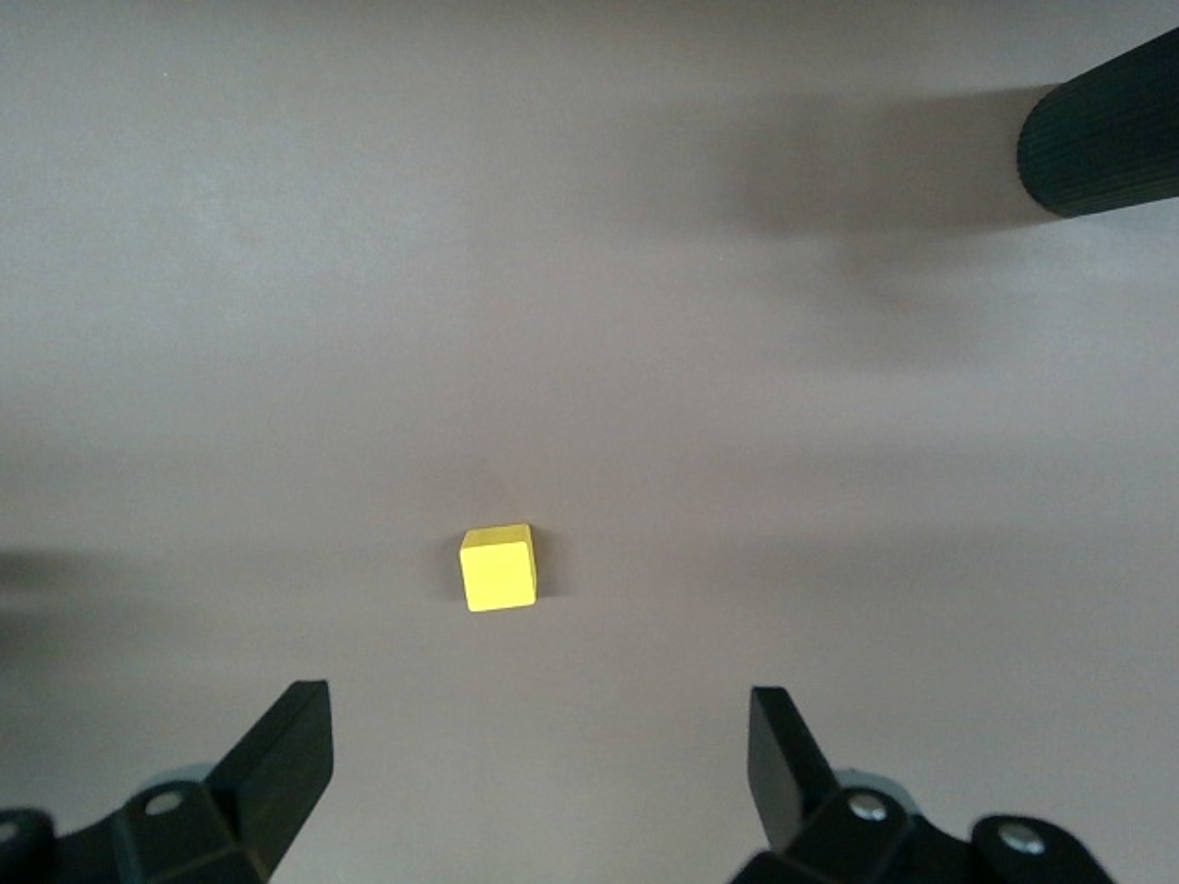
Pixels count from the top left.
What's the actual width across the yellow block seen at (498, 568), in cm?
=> 5.6 centimeters
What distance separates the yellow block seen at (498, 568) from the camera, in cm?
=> 51.8 centimeters
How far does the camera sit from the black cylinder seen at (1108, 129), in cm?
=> 41.9 centimeters
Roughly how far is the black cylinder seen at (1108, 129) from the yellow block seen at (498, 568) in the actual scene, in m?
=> 0.476 meters
